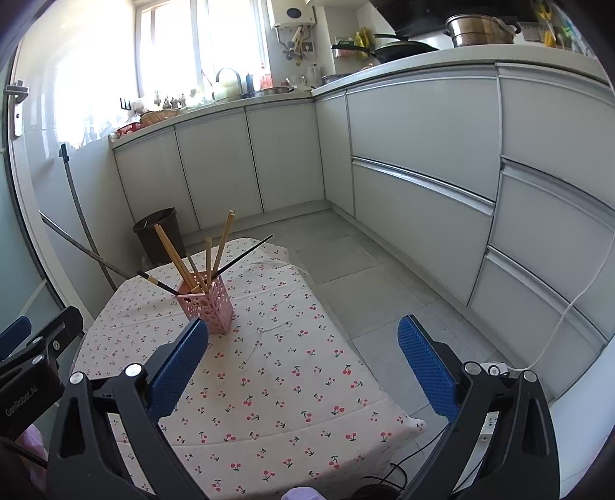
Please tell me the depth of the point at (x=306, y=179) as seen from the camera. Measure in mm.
1398

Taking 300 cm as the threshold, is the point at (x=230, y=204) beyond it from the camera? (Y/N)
N.

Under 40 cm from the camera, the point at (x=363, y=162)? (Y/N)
N.

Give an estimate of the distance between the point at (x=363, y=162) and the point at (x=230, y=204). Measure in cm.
79.7

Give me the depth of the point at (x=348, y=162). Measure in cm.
106.8

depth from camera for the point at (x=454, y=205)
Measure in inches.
21.4

